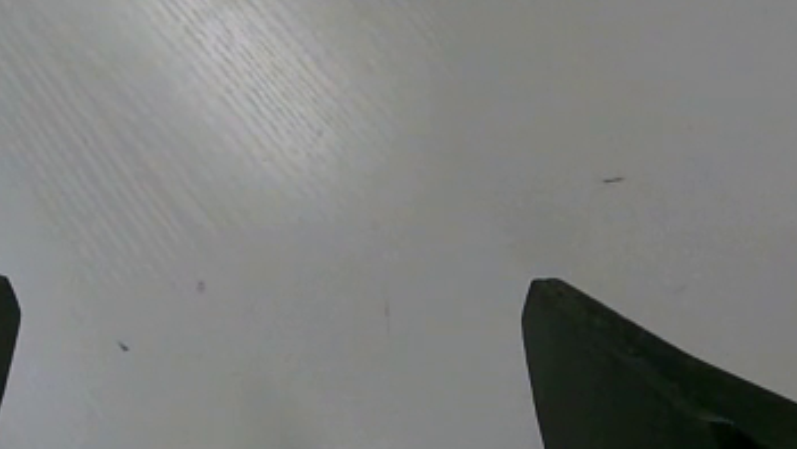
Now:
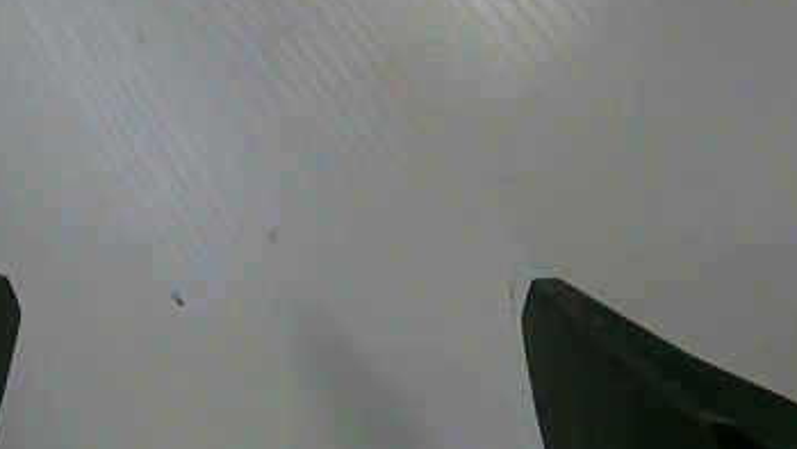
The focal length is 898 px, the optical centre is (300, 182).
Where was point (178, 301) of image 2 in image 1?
[123, 348]
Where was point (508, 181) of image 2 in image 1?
[379, 224]
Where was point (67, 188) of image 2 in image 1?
[22, 261]
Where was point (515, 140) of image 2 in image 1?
[382, 194]
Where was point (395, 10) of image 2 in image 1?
[287, 107]
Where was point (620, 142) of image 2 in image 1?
[454, 190]
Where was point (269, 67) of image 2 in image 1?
[193, 153]
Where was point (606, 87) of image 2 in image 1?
[441, 153]
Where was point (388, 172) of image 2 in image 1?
[290, 225]
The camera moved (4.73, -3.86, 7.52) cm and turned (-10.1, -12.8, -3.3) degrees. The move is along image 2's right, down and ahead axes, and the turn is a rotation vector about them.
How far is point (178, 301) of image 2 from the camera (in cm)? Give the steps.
In image 1: (123, 348)
Lens distortion: small
With the camera's turn undone = (123, 348) rotated by (10.1, 12.8, 3.3) degrees = (323, 181)
Disparity in x = 323 − 178 = 145 px
Pixels from centre = 323 − 300 = 23 px
Depth = (focal length × move right − pixels from centre × move ahead) / disparity = (898 × 4.73 − 23 × 7.52) / 145 = (4247.54 − 172.96) / 145 = 4074.58 / 145 = 28.1 cm
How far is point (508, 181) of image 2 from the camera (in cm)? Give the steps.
In image 1: (379, 224)
Lens distortion: small
With the camera's turn undone = (379, 224) rotated by (10.1, 12.8, 3.3) degrees = (593, 73)
Disparity in y = 73 − 181 = -108 px
Pixels from centre = 73 − 182 = -109 px
Depth = (focal length × move down − pixels from centre × move ahead) / disparity = (898 × (-3.86) − (-109) × 7.52) / (-108) = (-3466.28 − (-819.68)) / (-108) = -2646.6 / (-108) = 24.5 cm
